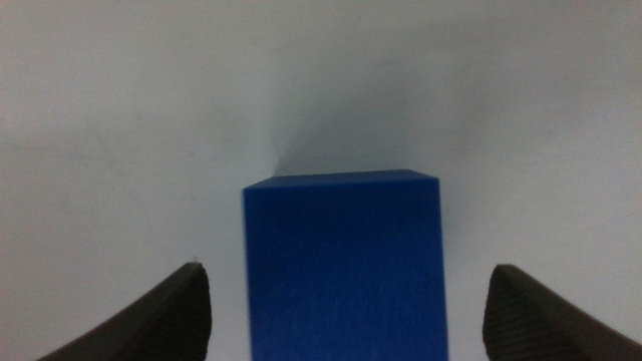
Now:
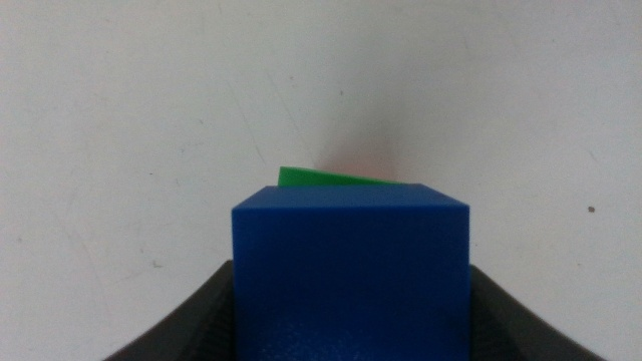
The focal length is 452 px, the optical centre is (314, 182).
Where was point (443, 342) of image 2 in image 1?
on the gripper
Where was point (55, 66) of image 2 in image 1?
out of view
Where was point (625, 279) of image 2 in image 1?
out of view
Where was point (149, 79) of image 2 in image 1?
out of view
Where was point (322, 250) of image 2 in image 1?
moved
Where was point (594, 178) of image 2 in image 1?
out of view
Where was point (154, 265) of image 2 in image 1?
out of view
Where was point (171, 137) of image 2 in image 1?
out of view
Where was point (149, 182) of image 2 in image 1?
out of view
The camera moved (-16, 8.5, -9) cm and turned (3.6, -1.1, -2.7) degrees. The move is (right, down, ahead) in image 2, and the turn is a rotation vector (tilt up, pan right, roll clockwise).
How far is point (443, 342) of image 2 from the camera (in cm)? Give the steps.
In image 1: it moves with the camera, so can't triangulate
Depth ≈ 10.4 cm
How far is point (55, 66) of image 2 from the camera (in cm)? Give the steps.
In image 1: out of view, so can't triangulate
Depth ≈ 26.1 cm
